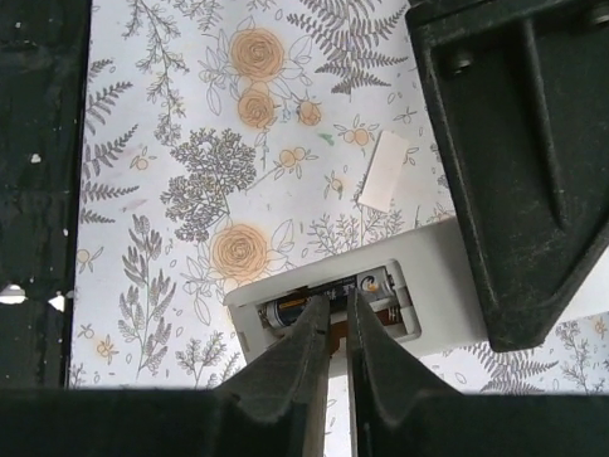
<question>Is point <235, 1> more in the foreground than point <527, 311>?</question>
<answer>No.</answer>
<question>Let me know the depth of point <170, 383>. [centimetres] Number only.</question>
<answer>35</answer>
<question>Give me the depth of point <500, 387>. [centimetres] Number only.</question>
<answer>39</answer>
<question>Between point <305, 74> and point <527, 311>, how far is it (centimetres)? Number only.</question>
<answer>30</answer>
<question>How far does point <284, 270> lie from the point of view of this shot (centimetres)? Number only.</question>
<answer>37</answer>
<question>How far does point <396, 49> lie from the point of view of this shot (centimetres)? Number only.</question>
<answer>39</answer>
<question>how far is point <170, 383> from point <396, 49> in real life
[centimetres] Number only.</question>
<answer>30</answer>
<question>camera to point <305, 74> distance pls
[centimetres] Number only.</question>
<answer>38</answer>
